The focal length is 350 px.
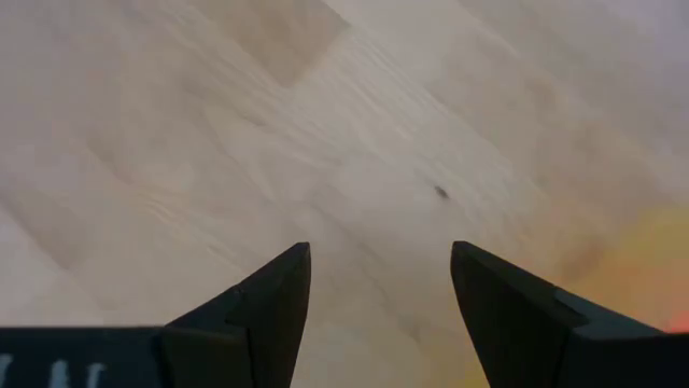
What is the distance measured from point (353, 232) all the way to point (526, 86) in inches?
4.54

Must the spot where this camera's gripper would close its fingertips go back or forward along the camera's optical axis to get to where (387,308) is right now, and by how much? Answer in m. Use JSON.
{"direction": "forward", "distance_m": 0.054}

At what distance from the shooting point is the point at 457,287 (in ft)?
0.336

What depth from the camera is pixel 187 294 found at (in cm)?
16.6

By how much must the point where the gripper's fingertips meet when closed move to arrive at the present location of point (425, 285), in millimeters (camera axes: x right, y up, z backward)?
(27, -23, -55)

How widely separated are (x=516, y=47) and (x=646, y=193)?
9.6 centimetres

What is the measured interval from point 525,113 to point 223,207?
0.158m

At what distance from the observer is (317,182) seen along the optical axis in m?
0.173

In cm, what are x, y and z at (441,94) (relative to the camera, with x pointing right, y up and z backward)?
(4.9, 5.2, -17.8)

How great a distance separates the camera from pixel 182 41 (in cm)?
18.6

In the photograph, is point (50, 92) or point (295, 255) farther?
point (50, 92)

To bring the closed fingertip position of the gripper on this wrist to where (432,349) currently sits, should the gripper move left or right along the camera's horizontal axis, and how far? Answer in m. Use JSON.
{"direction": "right", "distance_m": 0.029}

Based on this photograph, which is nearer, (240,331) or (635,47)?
(240,331)

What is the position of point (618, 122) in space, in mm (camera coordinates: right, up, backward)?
(136, 37, -174)

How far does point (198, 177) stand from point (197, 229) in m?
0.026

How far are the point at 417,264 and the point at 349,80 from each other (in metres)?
0.099

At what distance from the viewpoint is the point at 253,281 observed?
0.254ft

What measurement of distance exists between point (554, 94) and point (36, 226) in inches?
10.61

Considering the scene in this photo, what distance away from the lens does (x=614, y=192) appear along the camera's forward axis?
0.168 meters

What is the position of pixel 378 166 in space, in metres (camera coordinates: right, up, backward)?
(0.016, 0.015, -0.173)

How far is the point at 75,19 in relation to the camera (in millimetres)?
190

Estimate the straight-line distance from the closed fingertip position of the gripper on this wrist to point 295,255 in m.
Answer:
0.029

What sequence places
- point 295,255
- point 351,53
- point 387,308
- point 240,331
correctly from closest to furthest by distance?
point 240,331, point 295,255, point 387,308, point 351,53

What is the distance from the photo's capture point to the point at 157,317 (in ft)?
0.541

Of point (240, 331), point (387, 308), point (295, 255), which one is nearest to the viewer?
point (240, 331)

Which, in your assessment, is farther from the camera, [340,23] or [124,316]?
[340,23]

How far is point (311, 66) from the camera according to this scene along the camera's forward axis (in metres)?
0.182
